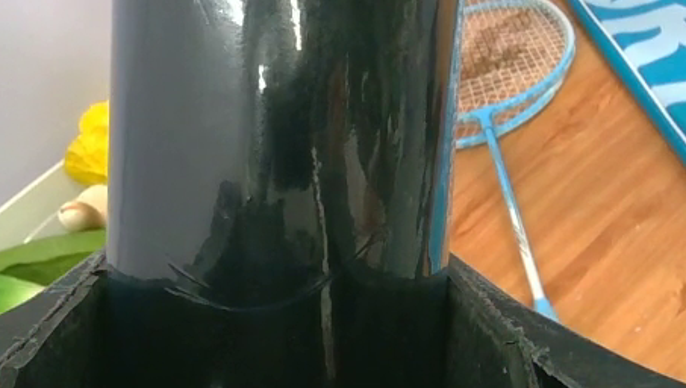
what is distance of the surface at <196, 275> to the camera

Around 101 mm.

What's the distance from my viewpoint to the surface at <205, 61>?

Maybe 96 mm.

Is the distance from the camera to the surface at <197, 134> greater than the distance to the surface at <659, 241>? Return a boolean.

false

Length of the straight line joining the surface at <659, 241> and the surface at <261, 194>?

That's roughly 409 mm.

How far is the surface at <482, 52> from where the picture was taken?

Maybe 663 mm.

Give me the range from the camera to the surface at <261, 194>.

Estimated at 98 mm.

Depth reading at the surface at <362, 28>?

97 mm.

